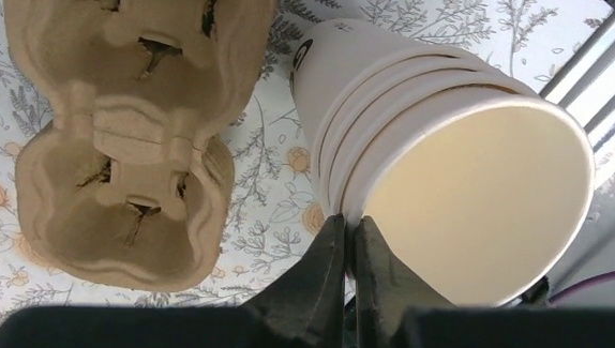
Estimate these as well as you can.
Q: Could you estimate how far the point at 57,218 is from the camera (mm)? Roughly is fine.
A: 272
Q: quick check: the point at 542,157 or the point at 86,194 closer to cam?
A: point at 542,157
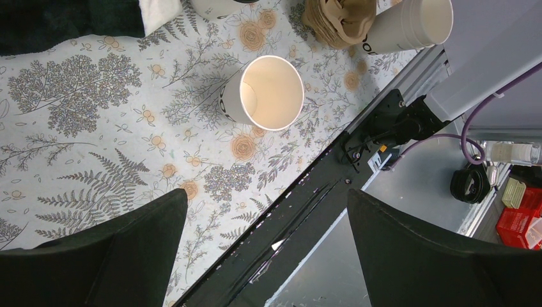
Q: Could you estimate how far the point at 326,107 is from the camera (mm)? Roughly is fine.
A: 509
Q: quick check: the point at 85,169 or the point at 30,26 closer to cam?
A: point at 30,26
